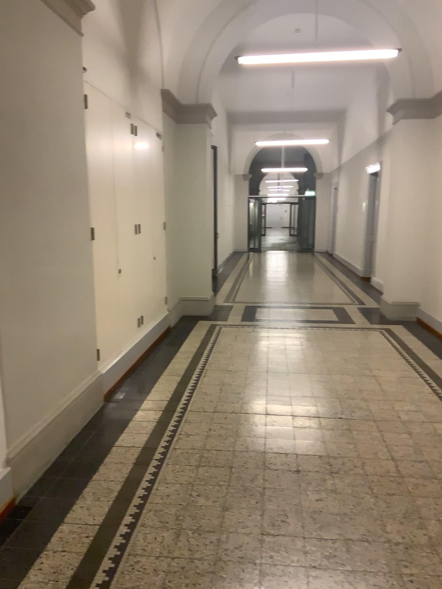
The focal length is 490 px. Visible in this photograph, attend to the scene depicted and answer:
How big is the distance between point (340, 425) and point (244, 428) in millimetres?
699

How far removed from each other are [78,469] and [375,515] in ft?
5.55

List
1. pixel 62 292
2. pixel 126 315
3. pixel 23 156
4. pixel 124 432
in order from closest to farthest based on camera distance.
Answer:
pixel 23 156 → pixel 62 292 → pixel 124 432 → pixel 126 315

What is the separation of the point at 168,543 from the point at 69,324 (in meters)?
1.60

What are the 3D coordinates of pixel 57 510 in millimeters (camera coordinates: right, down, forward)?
(-839, 1151, 2518)

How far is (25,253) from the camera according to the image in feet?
8.82

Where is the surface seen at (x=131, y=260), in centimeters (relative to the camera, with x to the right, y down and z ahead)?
(-87, -28, 479)

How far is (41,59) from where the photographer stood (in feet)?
9.24

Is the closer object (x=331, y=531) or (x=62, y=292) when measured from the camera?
(x=331, y=531)

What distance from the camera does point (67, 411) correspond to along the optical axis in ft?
10.6

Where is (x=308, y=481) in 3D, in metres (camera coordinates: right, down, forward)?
(0.51, 1.11, 2.80)

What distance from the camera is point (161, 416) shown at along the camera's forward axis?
3.69 meters

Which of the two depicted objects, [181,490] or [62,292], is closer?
[181,490]

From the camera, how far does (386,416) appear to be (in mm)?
3670

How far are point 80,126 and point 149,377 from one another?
228cm

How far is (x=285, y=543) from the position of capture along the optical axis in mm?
2283

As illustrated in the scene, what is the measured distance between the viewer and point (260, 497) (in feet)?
8.68

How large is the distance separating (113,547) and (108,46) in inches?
146

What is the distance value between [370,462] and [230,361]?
217cm

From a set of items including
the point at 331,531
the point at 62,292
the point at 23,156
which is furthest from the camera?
the point at 62,292

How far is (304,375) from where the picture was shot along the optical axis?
15.0 feet

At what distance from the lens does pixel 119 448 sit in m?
3.18

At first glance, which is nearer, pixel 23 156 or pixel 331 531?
pixel 331 531
